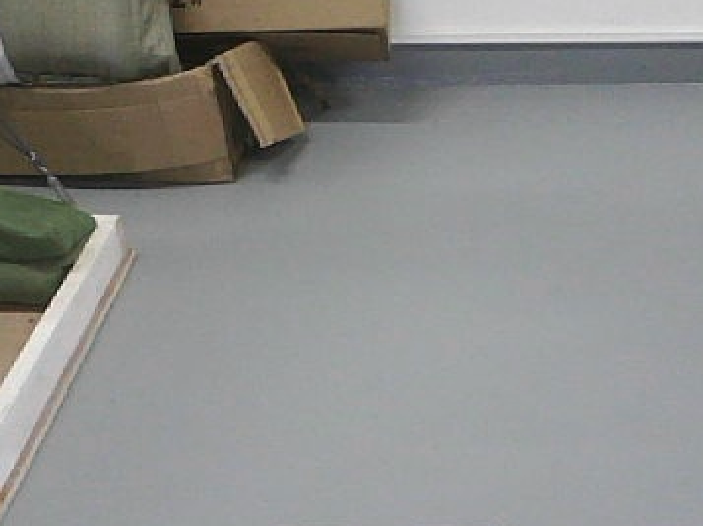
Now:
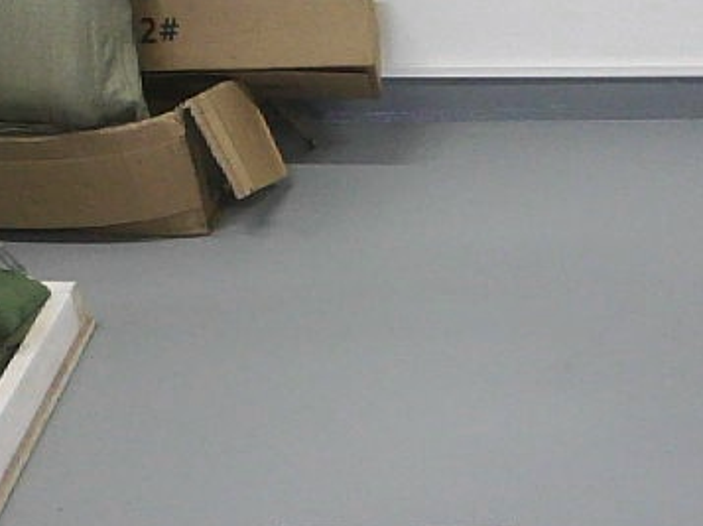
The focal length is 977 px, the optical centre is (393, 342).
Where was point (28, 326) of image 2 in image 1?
[80, 249]
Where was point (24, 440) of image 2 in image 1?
[78, 346]
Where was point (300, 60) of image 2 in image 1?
[317, 22]
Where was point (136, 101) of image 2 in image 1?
[171, 56]
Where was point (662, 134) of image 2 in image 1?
[650, 96]
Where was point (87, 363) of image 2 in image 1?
[129, 286]
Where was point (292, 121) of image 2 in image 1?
[308, 83]
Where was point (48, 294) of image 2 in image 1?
[95, 224]
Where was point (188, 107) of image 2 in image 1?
[216, 63]
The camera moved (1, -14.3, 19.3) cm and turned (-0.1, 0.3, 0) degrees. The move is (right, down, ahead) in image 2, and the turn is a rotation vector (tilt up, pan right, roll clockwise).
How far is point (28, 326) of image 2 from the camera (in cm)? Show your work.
In image 1: (80, 249)
Lens distortion: small
With the camera's turn undone = (80, 249) rotated by (0.1, -0.3, 0) degrees = (74, 247)
Disparity in y = 247 - 326 = -79 px
Pixels from centre = 247 - 342 = -95 px
Depth = (focal length · move down - pixels from centre · move ahead) / disparity = (977 · (-14.3) - (-95) · 19.3) / (-79) = (-13971.1 - (-1833.5)) / (-79) = -12137.6 / (-79) = 153.6 cm
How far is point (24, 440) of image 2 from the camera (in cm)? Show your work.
In image 1: (78, 346)
Lens distortion: small
With the camera's turn undone = (78, 346) rotated by (0.1, -0.3, 0) degrees = (72, 344)
Disparity in y = 344 - 440 = -96 px
Pixels from centre = 344 - 342 = 2 px
Depth = (focal length · move down - pixels from centre · move ahead) / disparity = (977 · (-14.3) - 2 · 19.3) / (-96) = (-13971.1 - 38.6) / (-96) = -14009.7 / (-96) = 145.9 cm
